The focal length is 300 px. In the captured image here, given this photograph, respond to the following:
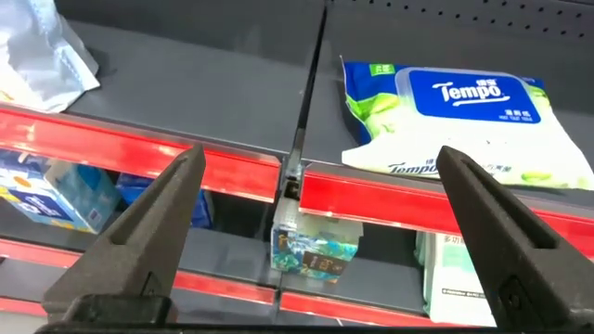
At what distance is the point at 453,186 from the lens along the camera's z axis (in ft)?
0.371

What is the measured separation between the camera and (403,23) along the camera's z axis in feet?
1.377

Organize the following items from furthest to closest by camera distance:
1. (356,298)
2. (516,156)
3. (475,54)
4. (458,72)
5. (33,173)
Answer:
1. (356,298)
2. (33,173)
3. (475,54)
4. (458,72)
5. (516,156)

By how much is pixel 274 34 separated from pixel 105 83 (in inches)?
7.73

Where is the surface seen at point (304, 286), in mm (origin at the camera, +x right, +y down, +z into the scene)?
(18, 241, 610)

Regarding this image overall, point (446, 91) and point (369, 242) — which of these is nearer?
point (446, 91)

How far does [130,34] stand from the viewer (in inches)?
13.66

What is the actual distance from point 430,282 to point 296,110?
1.537ft

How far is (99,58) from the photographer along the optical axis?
1.045 ft

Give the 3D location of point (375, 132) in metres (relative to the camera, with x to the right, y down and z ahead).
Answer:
(0.065, -0.028, 0.247)

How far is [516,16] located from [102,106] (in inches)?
20.90

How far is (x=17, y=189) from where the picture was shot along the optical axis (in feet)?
1.719

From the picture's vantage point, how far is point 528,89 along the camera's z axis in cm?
26.2

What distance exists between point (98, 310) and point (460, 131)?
0.249 meters

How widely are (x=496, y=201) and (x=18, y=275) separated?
1284 millimetres

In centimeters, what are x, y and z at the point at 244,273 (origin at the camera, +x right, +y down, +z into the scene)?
(-10.4, 21.7, 61.6)

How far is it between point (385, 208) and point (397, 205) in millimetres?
11

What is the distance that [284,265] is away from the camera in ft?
1.914

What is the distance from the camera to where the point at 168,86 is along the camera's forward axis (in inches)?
12.15

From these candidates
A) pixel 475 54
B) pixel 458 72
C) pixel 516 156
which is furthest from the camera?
pixel 475 54

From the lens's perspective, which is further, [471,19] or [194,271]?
[194,271]

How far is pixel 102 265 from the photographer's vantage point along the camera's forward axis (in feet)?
0.233

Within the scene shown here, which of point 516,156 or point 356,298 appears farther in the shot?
point 356,298
